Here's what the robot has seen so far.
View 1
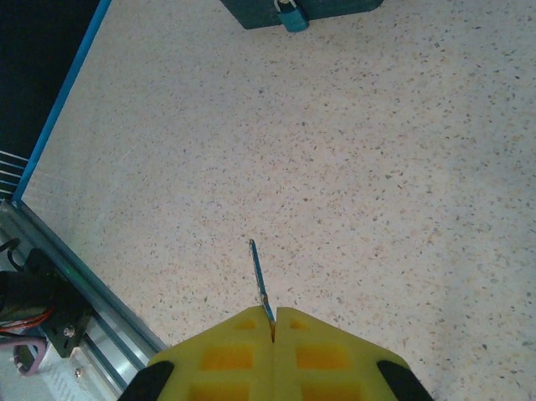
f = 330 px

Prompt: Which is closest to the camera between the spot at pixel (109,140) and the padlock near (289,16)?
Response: padlock near (289,16)

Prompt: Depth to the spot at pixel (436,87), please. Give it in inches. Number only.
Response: 9.9

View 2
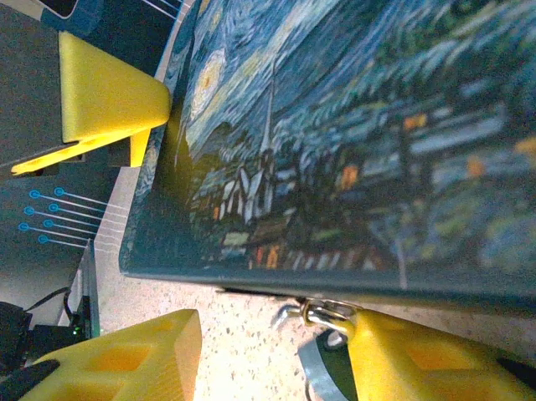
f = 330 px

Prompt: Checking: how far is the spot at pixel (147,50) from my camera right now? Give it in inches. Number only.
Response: 27.2

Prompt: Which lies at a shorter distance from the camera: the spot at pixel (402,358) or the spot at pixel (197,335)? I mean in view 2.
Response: spot at pixel (402,358)

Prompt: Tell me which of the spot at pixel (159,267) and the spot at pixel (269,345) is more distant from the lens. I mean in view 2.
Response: spot at pixel (269,345)

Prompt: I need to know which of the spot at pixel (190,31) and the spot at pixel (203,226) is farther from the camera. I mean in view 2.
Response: spot at pixel (190,31)

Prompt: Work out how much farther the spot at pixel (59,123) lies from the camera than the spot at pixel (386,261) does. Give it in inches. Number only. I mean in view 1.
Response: 14.2

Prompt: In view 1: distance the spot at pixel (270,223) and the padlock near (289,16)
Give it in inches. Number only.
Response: 8.1

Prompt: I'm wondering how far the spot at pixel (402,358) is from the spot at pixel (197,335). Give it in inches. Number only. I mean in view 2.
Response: 2.1

